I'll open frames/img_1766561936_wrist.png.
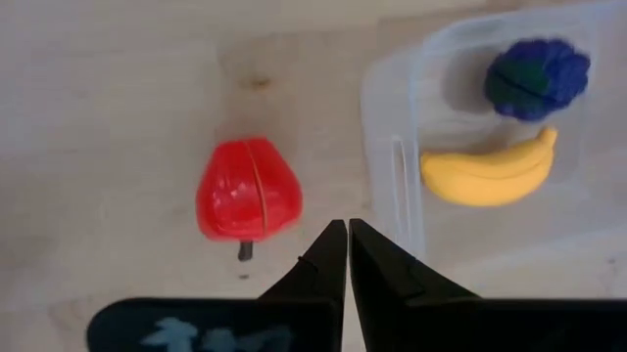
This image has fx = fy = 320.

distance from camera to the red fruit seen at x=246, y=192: 156 mm
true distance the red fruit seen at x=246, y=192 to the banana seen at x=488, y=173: 147 mm
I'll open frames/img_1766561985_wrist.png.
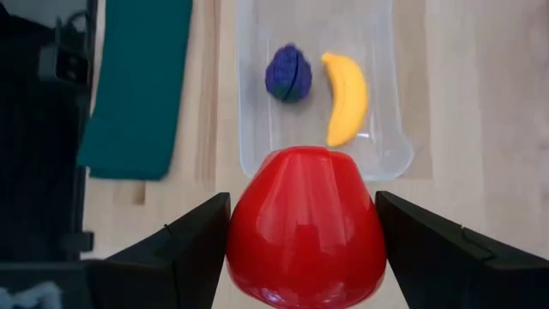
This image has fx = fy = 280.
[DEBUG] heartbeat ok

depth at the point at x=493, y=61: 276 mm
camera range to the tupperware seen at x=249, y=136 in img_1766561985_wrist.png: 322 mm
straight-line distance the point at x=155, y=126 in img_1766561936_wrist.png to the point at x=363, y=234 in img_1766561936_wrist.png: 148 mm
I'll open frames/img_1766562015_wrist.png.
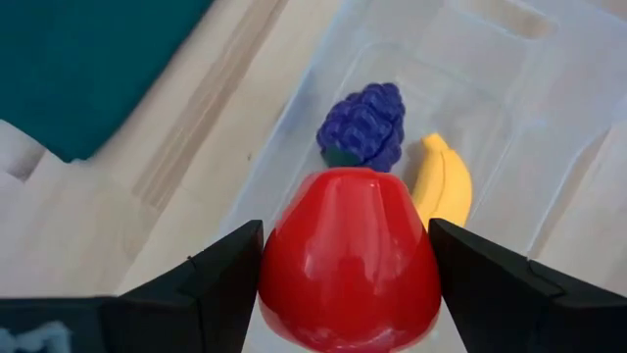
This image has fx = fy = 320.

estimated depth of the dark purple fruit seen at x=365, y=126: 167 mm
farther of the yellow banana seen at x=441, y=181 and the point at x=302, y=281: the yellow banana seen at x=441, y=181
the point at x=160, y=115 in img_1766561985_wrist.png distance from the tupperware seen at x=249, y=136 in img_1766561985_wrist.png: 114 mm
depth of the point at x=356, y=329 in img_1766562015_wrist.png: 69 mm
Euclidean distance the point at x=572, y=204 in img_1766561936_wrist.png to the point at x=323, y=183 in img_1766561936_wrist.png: 219 mm
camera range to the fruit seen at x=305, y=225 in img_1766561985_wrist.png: 77 mm
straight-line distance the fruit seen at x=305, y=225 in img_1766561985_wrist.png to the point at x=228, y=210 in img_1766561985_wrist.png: 32 mm
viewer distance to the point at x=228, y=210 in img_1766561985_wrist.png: 98 mm
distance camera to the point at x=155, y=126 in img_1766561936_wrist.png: 182 mm
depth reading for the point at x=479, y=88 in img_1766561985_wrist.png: 276 mm
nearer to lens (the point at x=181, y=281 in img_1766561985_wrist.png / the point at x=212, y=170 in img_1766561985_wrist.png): the point at x=181, y=281 in img_1766561985_wrist.png
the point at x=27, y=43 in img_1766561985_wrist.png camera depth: 400 mm
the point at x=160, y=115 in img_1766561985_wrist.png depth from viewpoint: 338 mm
